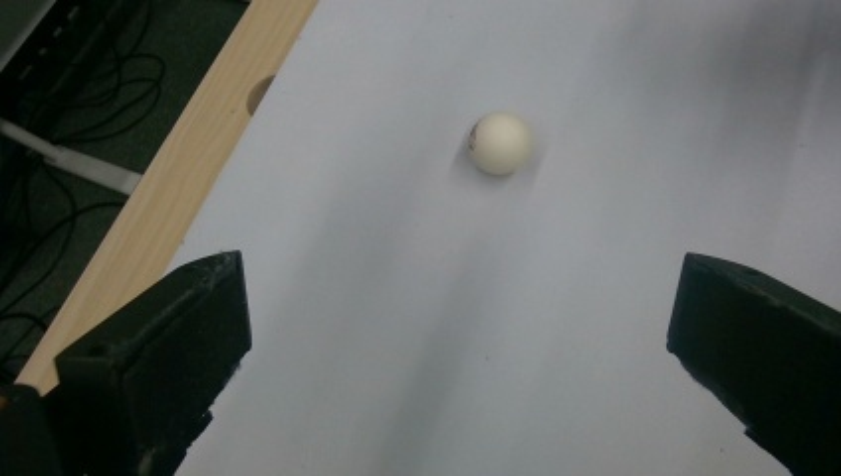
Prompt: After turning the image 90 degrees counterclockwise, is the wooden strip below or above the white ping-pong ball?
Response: Below.

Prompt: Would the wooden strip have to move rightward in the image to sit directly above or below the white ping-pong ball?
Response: Yes.

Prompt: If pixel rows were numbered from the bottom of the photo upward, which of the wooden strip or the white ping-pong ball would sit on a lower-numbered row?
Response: The wooden strip.

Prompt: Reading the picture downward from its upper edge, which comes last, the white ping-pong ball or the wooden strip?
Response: The wooden strip.

